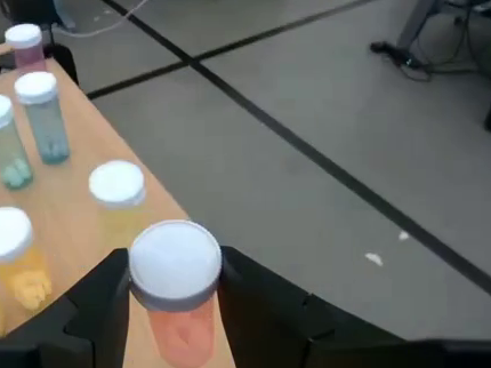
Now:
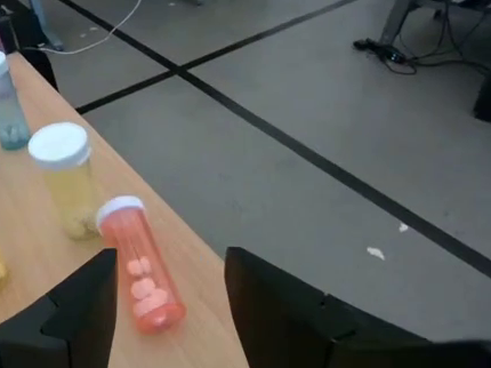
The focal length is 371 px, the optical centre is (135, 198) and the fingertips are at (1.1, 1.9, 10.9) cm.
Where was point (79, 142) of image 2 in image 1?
[136, 184]
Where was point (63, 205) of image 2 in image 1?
[111, 232]
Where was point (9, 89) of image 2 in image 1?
[56, 111]
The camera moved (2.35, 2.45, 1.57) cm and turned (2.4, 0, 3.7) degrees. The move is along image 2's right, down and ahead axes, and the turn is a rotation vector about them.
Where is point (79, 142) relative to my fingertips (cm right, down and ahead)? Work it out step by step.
Same point in image 1: (136, 184)
Lens distortion: small
Without the rotation = (136, 184) rotated by (-2.4, 0, -3.7) degrees = (136, 200)
Shift in y = 200 − 142 = 58 px
Pixels from centre = 200 − 198 = 2 px
Depth = (focal length × move down − pixels from centre × move ahead) ÷ shift = (371 × 2.45 − 2 × 1.57) ÷ 58 = (908.95 − 3.14) ÷ 58 = 905.81 ÷ 58 = 15.6 cm
Right of the camera = (x − centre x) × depth ÷ focal length = (79 − 135) × 15.6 ÷ 371 = -2.4 cm
Down from the camera = (y − centre y) × depth ÷ focal length = (142 − 198) × 15.6 ÷ 371 = -2.4 cm
Offset = (right, down, depth) − fingertips = (-2.4, -2.4, 15.6) − (1.1, 1.9, 10.9) = (-3.5, -4.3, 4.7) cm
Is that point where the fingertips would close? no
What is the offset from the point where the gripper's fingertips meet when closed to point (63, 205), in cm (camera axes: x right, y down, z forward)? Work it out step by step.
Same point in image 1: (111, 232)
Lens distortion: small
Without the rotation = (111, 232) rotated by (-2.4, 0, -3.7) degrees = (114, 249)
Shift in x = 114 − 63 = 51 px
Pixels from centre = 114 − 135 = -21 px
Depth = (focal length × move right − pixels from centre × move ahead) ÷ shift = (371 × 2.35 − (-21) × 1.57) ÷ 51 = (871.85 − (-32.97)) ÷ 51 = 904.82 ÷ 51 = 17.7 cm
Right of the camera = (x − centre x) × depth ÷ focal length = (63 − 135) × 17.7 ÷ 371 = -3.4 cm
Down from the camera = (y − centre y) × depth ÷ focal length = (205 − 198) × 17.7 ÷ 371 = 0.3 cm
Offset = (right, down, depth) − fingertips = (-3.4, 0.3, 17.7) − (1.1, 1.9, 10.9) = (-4.5, -1.6, 6.8) cm
Is that point where the fingertips would close? no
